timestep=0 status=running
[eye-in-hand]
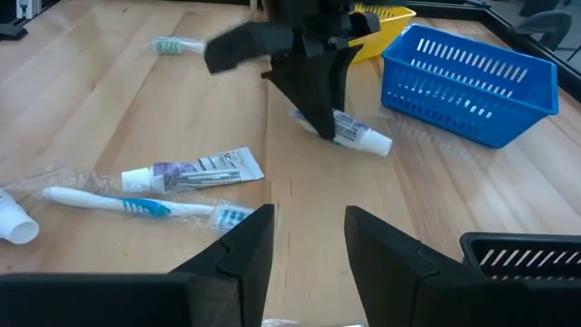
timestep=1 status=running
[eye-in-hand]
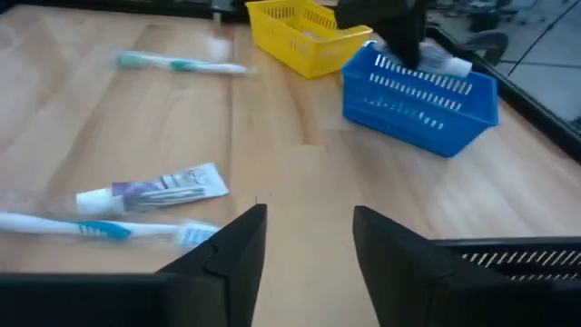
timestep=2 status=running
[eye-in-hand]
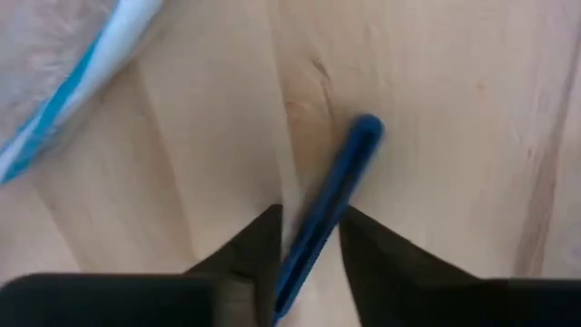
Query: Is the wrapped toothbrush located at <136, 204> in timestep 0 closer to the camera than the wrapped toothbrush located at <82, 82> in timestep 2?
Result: no
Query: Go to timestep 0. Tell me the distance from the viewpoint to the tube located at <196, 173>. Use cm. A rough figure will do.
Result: 21 cm
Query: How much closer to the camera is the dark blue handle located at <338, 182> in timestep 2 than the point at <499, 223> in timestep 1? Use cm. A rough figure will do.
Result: 15 cm
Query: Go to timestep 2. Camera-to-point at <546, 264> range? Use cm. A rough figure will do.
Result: 12 cm
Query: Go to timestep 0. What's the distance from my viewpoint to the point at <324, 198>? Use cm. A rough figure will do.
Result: 23 cm
